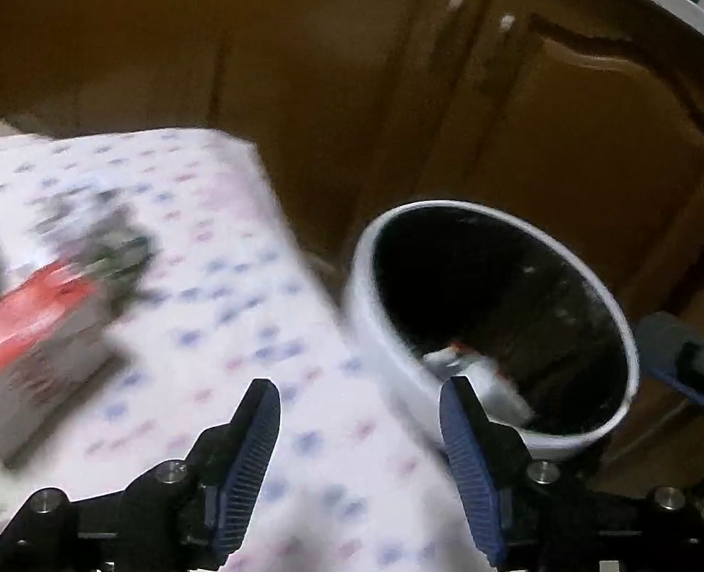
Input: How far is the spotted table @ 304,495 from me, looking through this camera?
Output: about 175 mm
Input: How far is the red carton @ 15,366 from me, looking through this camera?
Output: about 134 mm
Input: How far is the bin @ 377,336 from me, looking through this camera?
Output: about 223 mm
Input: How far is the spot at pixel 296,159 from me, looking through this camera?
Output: about 743 mm
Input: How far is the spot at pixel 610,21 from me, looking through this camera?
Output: about 422 mm
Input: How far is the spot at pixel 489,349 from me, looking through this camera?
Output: about 398 mm
